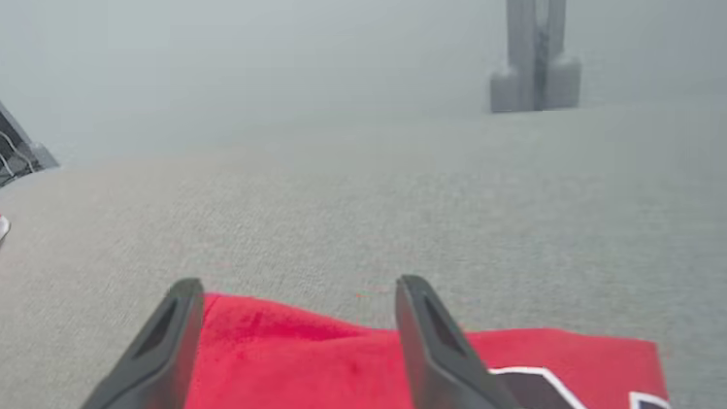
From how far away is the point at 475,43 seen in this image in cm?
69.5

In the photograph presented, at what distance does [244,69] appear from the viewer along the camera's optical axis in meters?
0.779

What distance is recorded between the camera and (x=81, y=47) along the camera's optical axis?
0.806 metres

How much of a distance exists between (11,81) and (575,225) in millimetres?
1045

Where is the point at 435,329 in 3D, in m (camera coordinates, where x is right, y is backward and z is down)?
(0.014, -0.094, 0.024)

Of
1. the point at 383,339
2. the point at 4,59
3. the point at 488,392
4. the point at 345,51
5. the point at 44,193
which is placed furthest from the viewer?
the point at 4,59

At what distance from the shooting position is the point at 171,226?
36.5 centimetres

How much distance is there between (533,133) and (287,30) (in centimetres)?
47.5

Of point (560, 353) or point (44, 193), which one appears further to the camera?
point (44, 193)

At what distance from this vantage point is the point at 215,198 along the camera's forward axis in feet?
1.267

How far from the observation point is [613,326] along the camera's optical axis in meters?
0.225

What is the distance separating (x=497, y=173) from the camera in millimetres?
333

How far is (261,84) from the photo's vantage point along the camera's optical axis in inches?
31.25

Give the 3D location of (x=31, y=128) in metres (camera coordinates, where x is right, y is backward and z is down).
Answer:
(-0.715, -0.962, -0.168)

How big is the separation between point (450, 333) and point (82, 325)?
0.297m

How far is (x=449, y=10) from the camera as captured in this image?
67.3 centimetres

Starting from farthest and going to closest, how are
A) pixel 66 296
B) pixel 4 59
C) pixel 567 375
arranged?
pixel 4 59 > pixel 66 296 > pixel 567 375

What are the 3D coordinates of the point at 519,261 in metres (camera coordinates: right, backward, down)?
(0.081, -0.264, 0.031)

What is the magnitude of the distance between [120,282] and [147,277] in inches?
0.84

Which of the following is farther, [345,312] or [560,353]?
[345,312]

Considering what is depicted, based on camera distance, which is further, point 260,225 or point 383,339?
point 260,225

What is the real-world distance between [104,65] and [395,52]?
20.23 inches

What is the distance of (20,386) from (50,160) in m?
0.914
